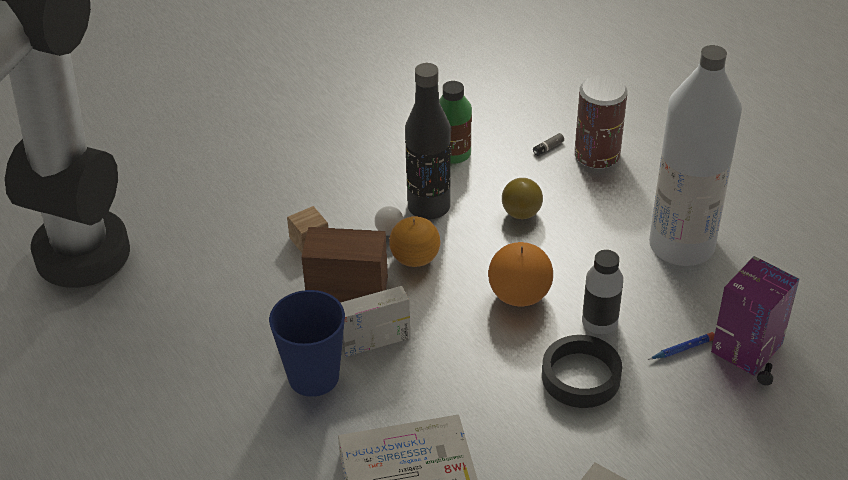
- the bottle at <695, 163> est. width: 0.3ft
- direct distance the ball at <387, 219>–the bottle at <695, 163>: 1.4ft
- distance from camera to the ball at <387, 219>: 5.8ft
